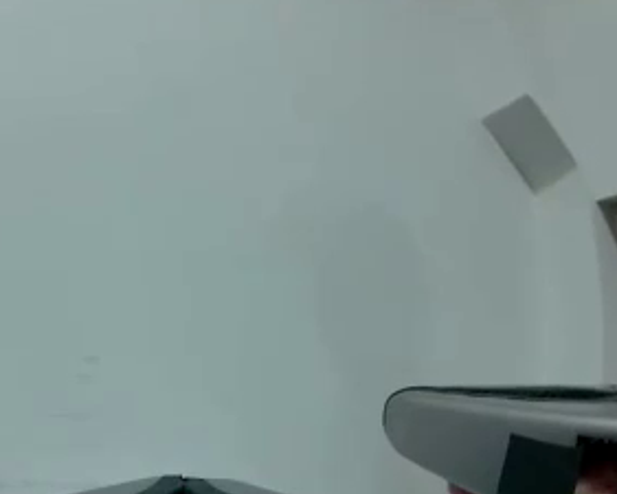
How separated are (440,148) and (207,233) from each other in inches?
20.87

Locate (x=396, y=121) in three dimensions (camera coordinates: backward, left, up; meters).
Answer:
(-0.706, -0.183, 0.250)

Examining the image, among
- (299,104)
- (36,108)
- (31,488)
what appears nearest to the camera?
(31,488)

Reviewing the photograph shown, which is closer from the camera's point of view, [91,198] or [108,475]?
[108,475]

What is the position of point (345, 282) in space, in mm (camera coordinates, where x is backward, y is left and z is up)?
(-566, -62, -56)

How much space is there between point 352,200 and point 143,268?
36.9cm

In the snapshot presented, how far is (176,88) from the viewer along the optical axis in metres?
0.53

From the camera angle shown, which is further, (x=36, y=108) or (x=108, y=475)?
(x=36, y=108)

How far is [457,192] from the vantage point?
72.9cm

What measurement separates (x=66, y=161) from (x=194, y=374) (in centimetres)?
39.0

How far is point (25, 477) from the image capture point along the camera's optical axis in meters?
0.28

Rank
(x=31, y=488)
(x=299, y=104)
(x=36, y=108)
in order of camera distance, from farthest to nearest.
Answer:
(x=299, y=104), (x=36, y=108), (x=31, y=488)

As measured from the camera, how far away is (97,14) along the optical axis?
51.4 centimetres

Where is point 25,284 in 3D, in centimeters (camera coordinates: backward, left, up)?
(-35.3, 39.3, -3.8)

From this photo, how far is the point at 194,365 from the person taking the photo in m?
0.43

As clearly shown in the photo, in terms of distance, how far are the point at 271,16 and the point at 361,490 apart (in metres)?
0.91

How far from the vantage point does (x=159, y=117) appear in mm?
505

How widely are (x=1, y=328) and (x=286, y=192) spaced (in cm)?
49.7

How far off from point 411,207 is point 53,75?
26.90 inches

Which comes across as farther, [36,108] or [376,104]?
[376,104]

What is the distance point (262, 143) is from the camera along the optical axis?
0.57m

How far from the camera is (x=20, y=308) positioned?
1.119 feet

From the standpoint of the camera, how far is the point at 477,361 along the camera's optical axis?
65.6 cm
